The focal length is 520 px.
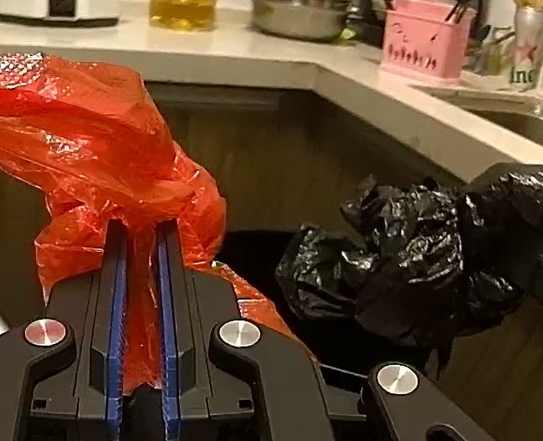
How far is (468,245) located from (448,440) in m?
0.11

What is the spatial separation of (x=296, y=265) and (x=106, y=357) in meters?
0.11

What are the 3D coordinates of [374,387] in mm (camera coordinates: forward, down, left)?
(76, 26, -17)

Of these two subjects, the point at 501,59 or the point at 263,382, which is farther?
the point at 501,59

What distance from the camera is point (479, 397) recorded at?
52.3 centimetres

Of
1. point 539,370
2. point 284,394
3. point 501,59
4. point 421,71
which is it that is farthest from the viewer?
point 501,59

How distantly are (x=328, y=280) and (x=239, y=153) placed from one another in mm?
736

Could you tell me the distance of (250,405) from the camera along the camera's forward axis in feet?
0.25

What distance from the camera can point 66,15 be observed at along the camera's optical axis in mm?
877

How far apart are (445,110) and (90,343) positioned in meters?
0.61

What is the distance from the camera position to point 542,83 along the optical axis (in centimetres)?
94.2

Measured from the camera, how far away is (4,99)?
86 millimetres

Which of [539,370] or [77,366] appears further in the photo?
[539,370]

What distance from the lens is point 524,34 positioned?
0.97 m

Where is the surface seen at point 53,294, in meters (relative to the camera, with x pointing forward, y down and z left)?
(0.090, 0.015, 0.040)

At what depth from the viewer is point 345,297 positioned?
0.18 metres

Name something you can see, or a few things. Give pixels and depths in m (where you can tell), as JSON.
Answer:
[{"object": "red plastic bag", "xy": [83, 147], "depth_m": 0.100}, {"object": "kitchen bench", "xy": [24, 47]}]

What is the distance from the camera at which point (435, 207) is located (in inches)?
7.01
